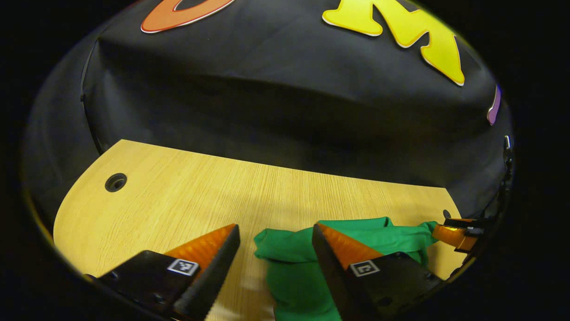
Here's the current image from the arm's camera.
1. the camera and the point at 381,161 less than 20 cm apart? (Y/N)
N.
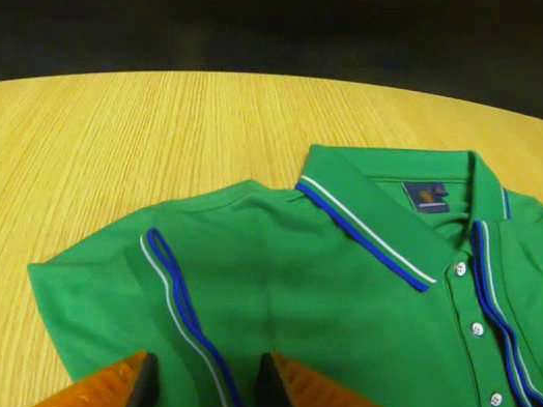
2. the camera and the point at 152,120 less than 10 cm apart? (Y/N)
N.
